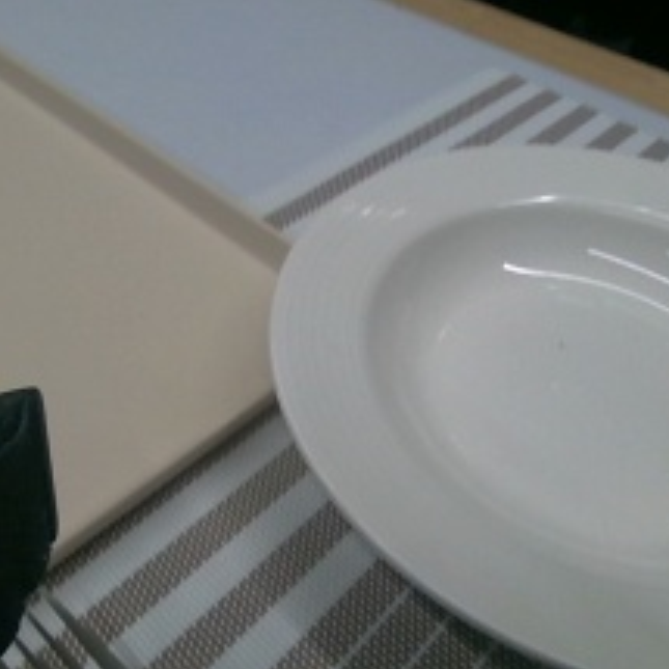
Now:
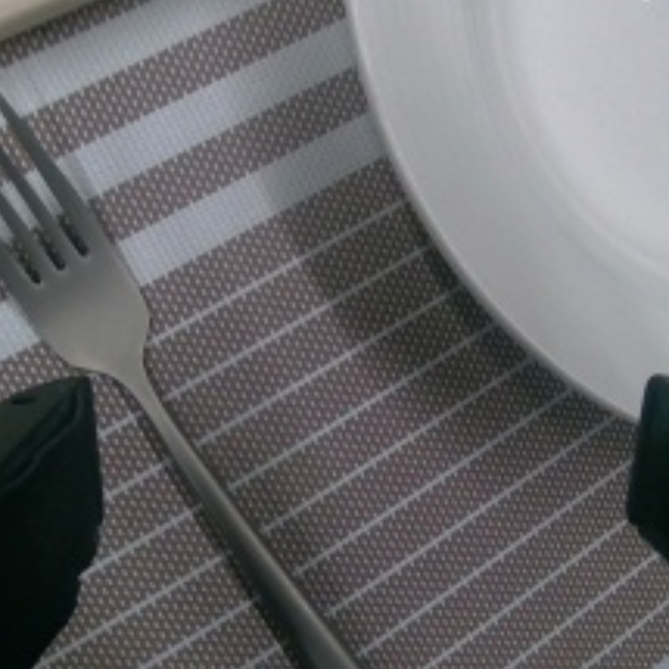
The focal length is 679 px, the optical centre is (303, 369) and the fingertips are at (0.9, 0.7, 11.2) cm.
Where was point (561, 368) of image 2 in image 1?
out of view
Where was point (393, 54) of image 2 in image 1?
[348, 470]
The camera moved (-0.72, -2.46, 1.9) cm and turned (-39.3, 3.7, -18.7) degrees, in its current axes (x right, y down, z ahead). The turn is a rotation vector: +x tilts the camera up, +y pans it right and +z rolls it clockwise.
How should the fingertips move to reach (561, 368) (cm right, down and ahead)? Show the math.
In image 1: out of view, so can't triangulate
Depth ≈ 13.8 cm
Right of the camera = (x − centre x) × depth / focal length = (561 − 303) × 13.8 / 679 = 5.2 cm
Down from the camera = (y − centre y) × depth / focal length = (368 − 369) × 13.8 / 679 = 0.0 cm
Offset = (right, down, depth) − fingertips = (5.2, 0.0, 13.8) − (0.9, 0.7, 11.2) = (4.3, -0.7, 2.6) cm
Between the fingers? no
